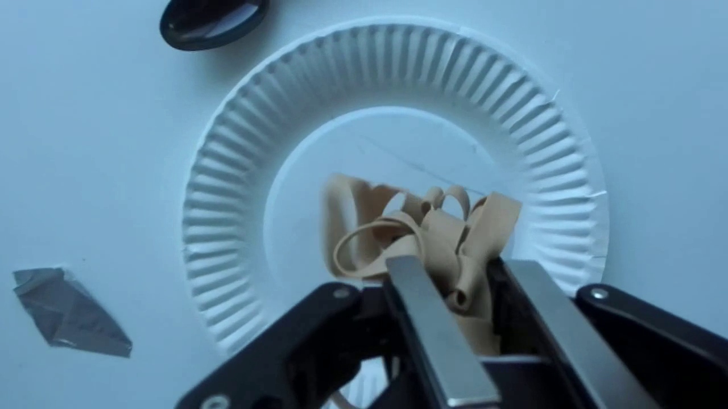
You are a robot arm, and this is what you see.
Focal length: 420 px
How far does the plate at pixel [218, 226] lie from the point of view of this shot (cm)?
22.0
How far does the point at [122, 197] lie from the point of view of this shot (cm)?
22.9
How far does the point at [695, 218] lie from the point of view of this shot (cm)?
23.8
How far does the point at [612, 169] lie from the point of view of this shot (cm)?
23.4
